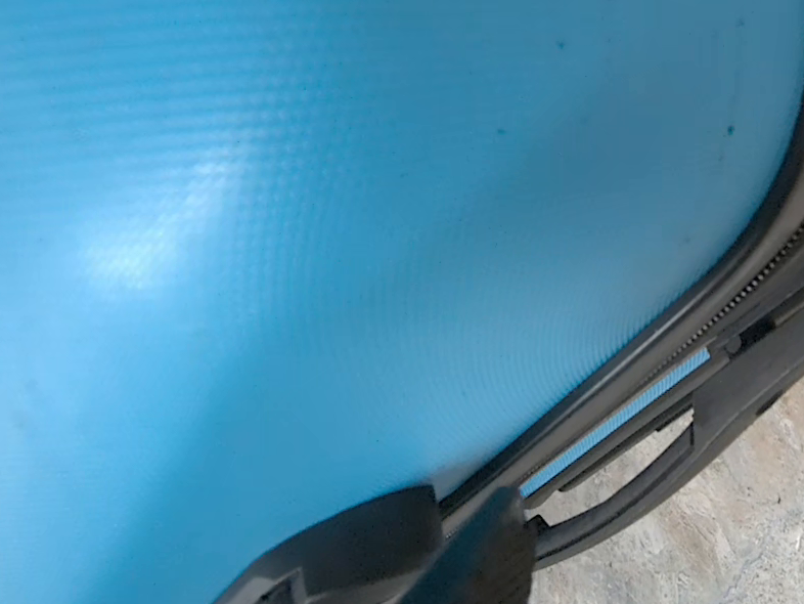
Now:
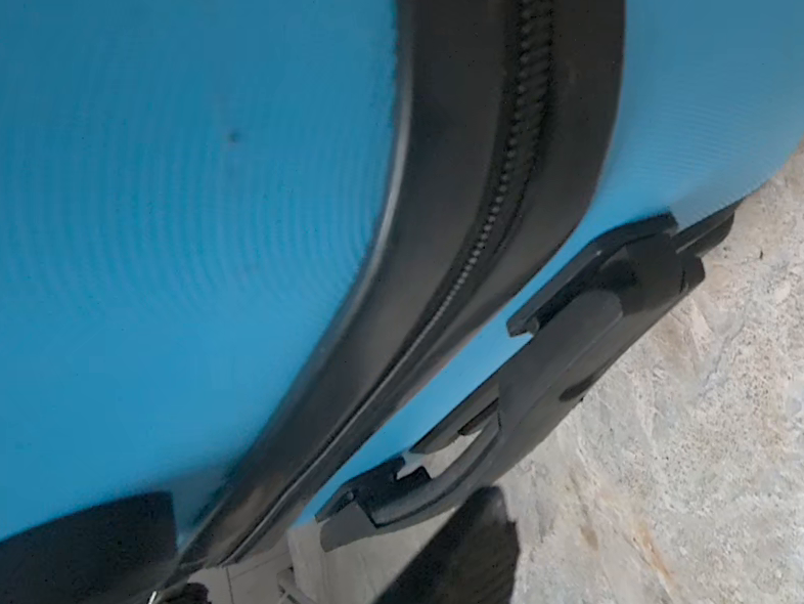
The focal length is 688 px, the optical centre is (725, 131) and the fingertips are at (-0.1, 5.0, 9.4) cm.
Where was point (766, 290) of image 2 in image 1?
[782, 529]
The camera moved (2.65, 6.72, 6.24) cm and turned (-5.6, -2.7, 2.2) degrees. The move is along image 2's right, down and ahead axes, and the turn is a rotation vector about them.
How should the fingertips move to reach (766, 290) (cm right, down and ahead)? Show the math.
In image 1: (782, 529)
Lens distortion: small, but non-square pixels can throw off triangulation
Estimated depth ≈ 20.3 cm
Right of the camera ≈ 1.2 cm
Down from the camera ≈ 4.4 cm
From the fingertips = (right, down, depth) - fingertips = (1.2, 4.4, 20.3) - (-0.1, 5.0, 9.4) = (1.3, -0.6, 10.9) cm
Is that point where the fingertips would close? no
